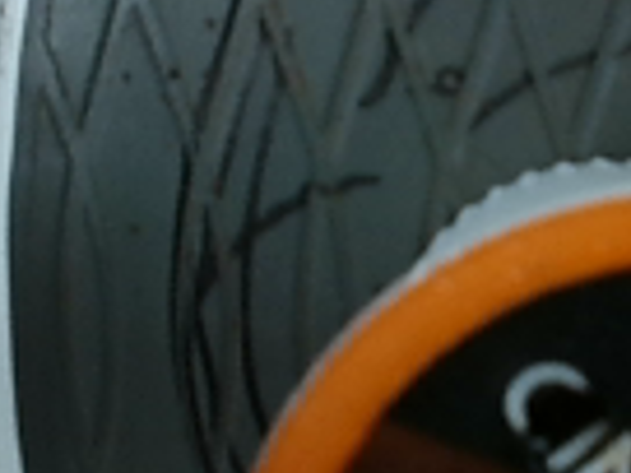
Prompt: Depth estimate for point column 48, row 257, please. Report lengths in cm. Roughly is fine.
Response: 12 cm

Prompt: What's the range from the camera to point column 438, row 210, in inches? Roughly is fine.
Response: 5 in

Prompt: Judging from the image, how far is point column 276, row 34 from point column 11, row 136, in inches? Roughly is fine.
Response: 1 in

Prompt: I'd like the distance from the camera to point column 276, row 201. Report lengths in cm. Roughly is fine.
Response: 12 cm

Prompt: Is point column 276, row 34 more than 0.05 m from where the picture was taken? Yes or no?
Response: Yes

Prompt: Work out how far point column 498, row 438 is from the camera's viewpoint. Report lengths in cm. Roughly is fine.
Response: 7 cm

